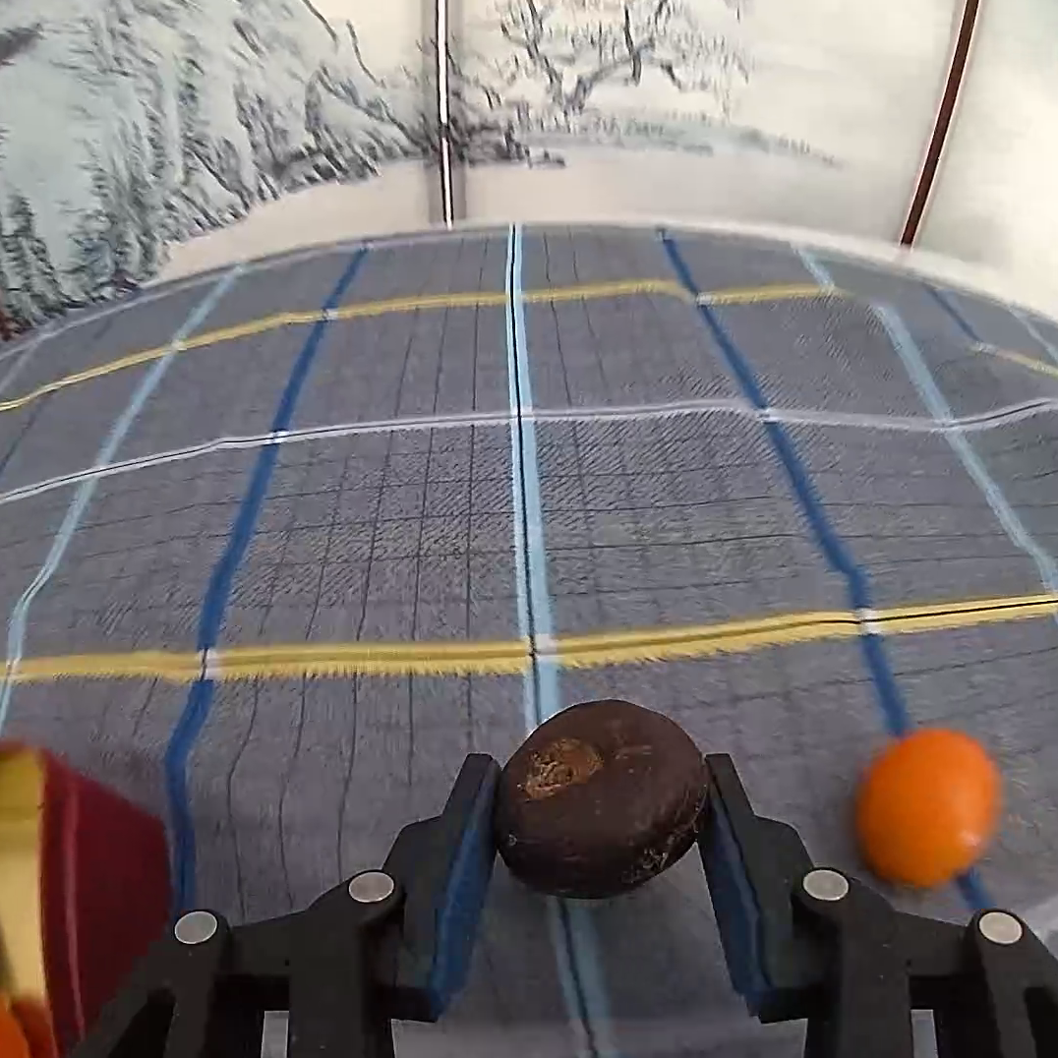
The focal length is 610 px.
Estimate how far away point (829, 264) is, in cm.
35.9
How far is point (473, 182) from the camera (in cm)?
43.6
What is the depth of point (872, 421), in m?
0.245
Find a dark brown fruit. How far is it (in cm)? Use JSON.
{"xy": [601, 798], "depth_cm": 9.6}
